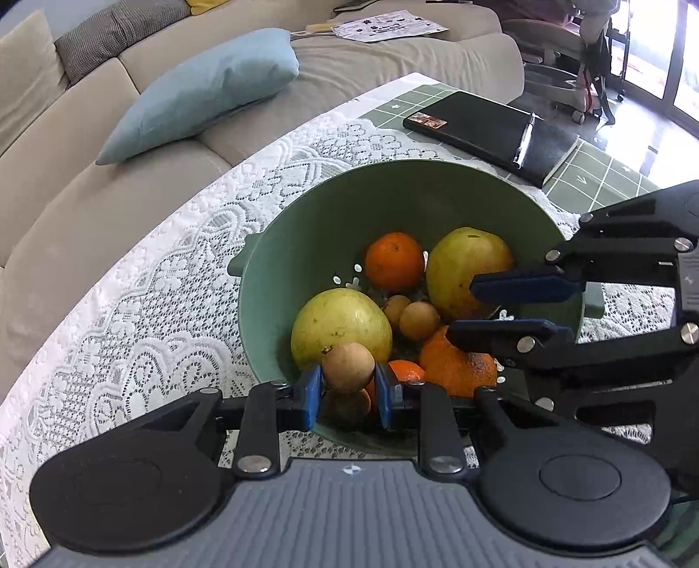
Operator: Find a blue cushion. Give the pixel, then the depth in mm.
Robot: (205, 87), 469 mm
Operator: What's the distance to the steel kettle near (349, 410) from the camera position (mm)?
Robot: Not visible
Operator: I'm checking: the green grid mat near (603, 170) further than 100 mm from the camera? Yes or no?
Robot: Yes
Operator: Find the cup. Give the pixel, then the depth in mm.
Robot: No cup in this image
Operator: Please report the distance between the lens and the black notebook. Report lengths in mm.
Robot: 355 mm
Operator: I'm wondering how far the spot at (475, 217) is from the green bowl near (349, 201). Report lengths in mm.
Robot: 93 mm
